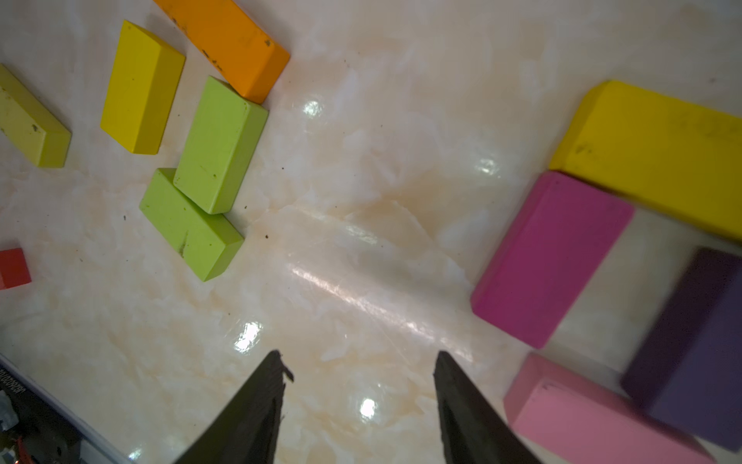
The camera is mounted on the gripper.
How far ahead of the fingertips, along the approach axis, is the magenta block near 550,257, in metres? 0.021 m.
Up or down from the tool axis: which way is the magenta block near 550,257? Up.
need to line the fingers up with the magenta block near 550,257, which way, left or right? Right.
